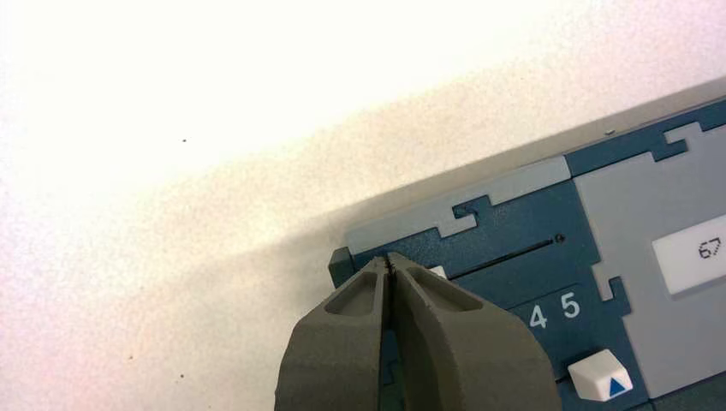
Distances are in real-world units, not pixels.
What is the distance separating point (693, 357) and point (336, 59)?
0.238m

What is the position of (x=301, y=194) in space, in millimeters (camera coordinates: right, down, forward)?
(-38, -9, 235)

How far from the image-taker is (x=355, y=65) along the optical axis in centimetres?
23.9

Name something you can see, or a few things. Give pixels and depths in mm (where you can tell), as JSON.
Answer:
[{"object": "top slider", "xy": [439, 271]}, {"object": "blue triangle", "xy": [616, 389], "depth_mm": 139}, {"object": "small display", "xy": [695, 256], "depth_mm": 158}]

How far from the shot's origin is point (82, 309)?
227 mm

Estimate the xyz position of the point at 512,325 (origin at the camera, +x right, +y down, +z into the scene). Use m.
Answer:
(0.033, 0.025, 0.080)

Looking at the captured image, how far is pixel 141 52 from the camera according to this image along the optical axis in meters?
0.233

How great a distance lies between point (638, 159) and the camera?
0.517 ft

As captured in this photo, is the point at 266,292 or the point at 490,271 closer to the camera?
the point at 490,271

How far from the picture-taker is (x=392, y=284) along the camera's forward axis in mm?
128

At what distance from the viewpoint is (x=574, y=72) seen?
24.4cm

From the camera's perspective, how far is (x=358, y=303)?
9.5 centimetres

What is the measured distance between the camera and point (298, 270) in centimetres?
23.4

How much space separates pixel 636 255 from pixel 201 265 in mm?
231

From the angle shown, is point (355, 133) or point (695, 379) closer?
point (695, 379)

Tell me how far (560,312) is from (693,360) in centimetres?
6.2

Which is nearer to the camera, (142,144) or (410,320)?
(410,320)

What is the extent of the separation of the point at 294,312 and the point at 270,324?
0.056ft
